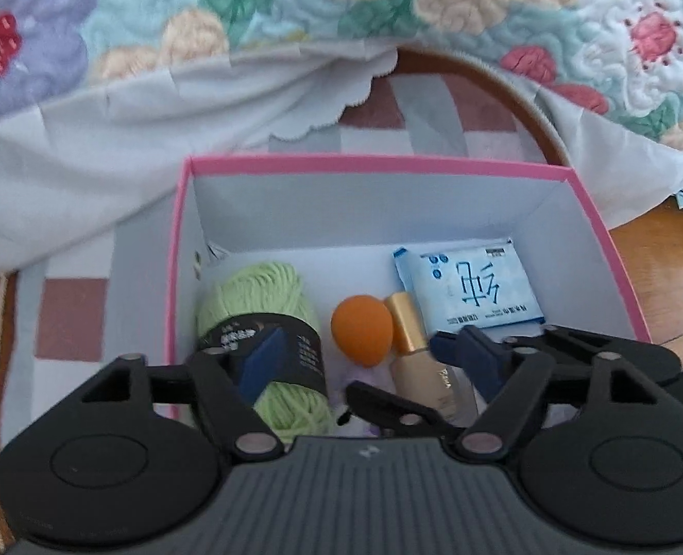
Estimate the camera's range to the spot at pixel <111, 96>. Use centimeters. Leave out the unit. 22
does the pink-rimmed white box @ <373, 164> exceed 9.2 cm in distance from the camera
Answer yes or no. Yes.
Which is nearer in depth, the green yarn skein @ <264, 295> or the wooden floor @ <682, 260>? green yarn skein
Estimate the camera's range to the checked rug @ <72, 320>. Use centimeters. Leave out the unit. 25
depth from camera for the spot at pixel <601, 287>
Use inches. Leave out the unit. 10
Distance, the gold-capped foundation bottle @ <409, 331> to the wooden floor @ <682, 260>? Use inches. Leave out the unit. 20
